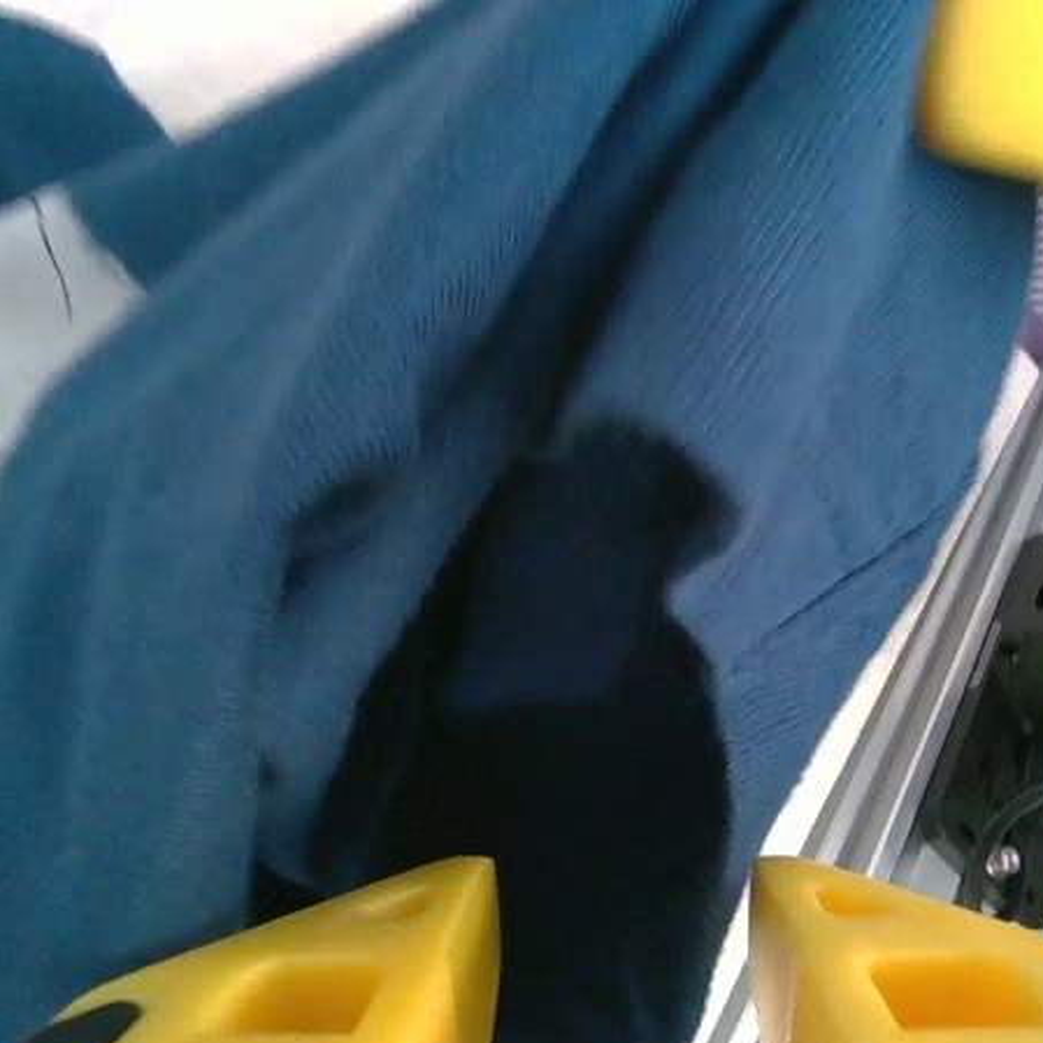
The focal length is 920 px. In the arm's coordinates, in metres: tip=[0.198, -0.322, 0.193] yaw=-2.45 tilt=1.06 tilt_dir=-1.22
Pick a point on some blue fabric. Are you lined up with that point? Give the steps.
Blue fabric: pixel (514, 465)
Going straight down, the gripper lands at: (570, 920)
Error right in the picture ~ -0.025 m
Error up in the picture ~ 0.031 m
Picture right, in the arm's axes = (cos(yaw), sin(yaw)) = (cos(-2.45), sin(-2.45)) = (-0.770, -0.638)
Picture up, in the arm's axes = (-sin(yaw), cos(yaw)) = (0.638, -0.770)
Move = error right * picture right + error up * picture up = -0.025 * (-0.770, -0.638) + 0.031 * (0.638, -0.770) = (0.039, -0.008) m
New position = tip + move = (0.198, -0.322) + (0.039, -0.008) = (0.237, -0.330) m
Distance to move = sqrt(0.039**2 + (-0.008)**2) = 0.040 m
Lined up (within 0.02 m)? 0.040 >= 0.02, so no
